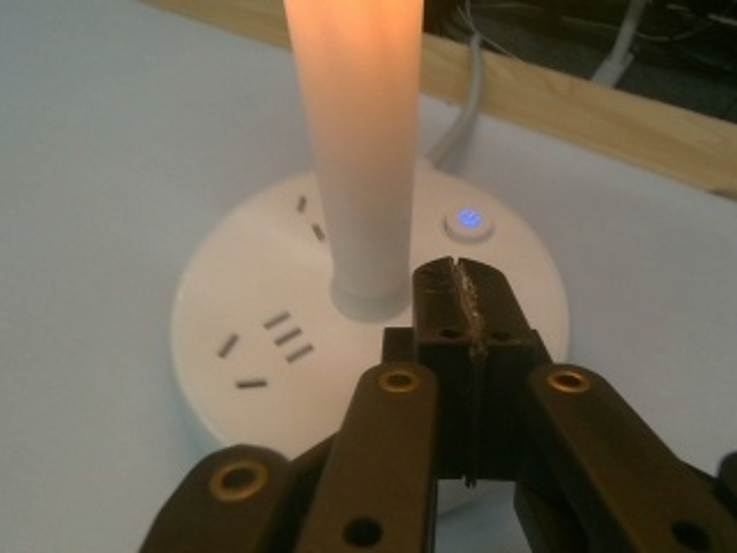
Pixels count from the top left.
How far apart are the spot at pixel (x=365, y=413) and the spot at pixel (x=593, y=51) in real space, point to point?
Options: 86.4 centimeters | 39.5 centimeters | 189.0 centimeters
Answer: 189.0 centimeters
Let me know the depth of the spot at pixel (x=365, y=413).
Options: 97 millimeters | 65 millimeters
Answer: 65 millimeters
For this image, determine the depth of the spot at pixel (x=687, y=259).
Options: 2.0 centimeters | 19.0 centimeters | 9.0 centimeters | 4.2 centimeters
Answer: 19.0 centimeters
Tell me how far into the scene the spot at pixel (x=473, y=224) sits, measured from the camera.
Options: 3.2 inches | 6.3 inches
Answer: 6.3 inches
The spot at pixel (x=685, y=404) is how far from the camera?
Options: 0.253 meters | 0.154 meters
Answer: 0.154 meters
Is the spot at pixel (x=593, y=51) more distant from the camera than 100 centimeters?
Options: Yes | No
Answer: Yes
